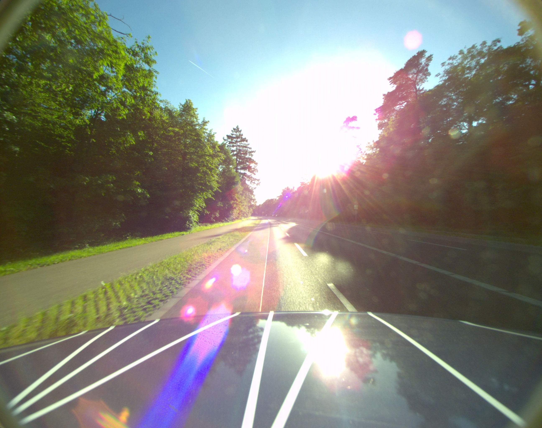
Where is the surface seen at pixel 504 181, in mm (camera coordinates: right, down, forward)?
(15965, -2380, 13052)

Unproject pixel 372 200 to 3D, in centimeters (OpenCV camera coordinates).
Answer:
(1654, -251, 3148)

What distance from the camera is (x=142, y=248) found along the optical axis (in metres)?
9.68

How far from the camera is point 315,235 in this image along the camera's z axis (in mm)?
13632

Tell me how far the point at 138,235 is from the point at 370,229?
18434mm

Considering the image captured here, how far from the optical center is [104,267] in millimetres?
6243

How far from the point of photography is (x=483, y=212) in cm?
1371

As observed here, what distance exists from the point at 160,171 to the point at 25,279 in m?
8.89

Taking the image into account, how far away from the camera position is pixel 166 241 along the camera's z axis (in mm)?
12215

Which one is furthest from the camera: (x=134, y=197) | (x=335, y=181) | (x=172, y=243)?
(x=335, y=181)

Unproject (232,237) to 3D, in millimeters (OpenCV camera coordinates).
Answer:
(-2880, 1563, 13802)

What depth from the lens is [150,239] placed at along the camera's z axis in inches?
508

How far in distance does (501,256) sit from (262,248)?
8.84m

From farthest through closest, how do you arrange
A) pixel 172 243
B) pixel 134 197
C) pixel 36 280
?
pixel 134 197 → pixel 172 243 → pixel 36 280

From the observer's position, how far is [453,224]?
18.5 metres

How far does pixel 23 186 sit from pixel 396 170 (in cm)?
2648

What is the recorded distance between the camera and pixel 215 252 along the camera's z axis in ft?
28.4

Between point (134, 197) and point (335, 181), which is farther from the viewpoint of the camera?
point (335, 181)

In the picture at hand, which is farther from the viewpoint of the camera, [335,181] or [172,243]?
[335,181]

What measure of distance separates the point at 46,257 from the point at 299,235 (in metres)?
12.9

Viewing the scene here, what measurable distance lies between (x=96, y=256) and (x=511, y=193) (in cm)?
2409

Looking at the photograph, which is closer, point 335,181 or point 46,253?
point 46,253

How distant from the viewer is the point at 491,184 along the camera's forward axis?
13423 mm
